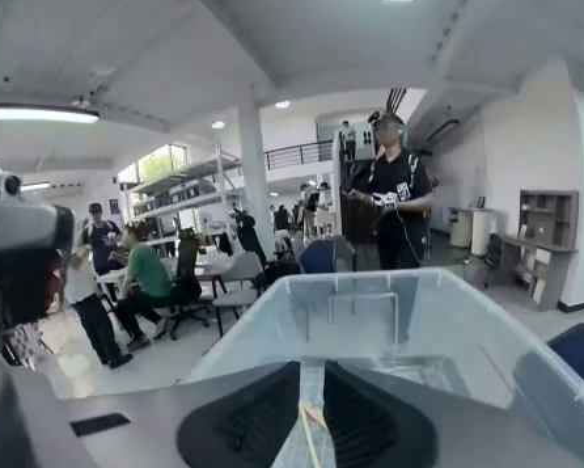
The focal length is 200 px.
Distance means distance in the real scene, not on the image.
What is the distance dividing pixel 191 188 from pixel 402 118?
3.719 m

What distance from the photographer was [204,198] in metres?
2.395

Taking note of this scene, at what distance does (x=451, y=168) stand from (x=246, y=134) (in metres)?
4.181

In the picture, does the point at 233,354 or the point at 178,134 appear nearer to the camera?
the point at 233,354

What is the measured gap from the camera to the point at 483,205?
8.243ft

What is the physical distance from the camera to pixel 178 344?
1.772 metres

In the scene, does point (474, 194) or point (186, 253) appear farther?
point (474, 194)

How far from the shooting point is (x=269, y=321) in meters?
0.388

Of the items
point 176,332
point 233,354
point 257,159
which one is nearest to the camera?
point 233,354

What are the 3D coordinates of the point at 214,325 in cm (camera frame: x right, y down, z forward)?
(-93.0, 102.8, 208.7)

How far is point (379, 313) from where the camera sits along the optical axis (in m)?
0.447

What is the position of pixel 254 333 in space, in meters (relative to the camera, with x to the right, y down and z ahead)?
(-0.072, 0.179, 0.333)

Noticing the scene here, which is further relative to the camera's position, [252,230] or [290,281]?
[252,230]

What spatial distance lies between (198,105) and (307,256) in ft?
9.013

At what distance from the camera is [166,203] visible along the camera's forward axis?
8.715ft

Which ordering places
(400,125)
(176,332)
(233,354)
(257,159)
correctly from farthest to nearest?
(257,159)
(176,332)
(400,125)
(233,354)

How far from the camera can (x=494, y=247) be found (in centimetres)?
200.0

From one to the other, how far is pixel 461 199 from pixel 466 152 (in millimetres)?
971

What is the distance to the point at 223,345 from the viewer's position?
0.260 meters

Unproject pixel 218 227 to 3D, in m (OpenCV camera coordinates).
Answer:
(-0.903, -0.093, 2.401)

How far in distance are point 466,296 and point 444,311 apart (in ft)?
0.312

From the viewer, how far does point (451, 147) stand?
11.211ft

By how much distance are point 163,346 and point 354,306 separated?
2.248 m
